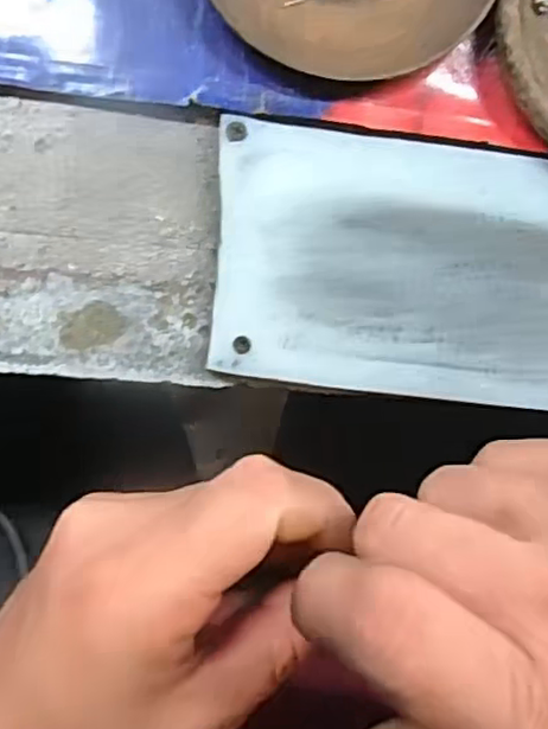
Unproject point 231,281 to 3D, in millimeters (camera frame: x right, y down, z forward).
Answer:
(-15, -31, 263)

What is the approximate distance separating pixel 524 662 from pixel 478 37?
0.225 meters

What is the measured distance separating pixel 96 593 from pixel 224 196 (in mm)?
146

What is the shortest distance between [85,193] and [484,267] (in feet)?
0.489

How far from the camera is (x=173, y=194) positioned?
26.7cm

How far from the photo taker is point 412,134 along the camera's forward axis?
0.270m

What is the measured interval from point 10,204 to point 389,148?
0.140m

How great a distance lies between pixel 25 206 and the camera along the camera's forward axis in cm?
26.1

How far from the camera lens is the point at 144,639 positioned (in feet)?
0.553

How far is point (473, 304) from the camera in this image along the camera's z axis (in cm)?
27.6

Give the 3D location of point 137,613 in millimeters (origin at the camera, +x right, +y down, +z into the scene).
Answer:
(-30, 54, 168)

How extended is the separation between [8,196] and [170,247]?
6.0cm

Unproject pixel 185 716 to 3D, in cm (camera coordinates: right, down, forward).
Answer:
(-2.2, 8.4, 18.8)

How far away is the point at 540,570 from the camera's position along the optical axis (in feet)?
0.502

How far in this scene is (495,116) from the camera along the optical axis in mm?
281

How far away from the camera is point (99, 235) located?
26.4cm

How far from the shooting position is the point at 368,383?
0.894 feet
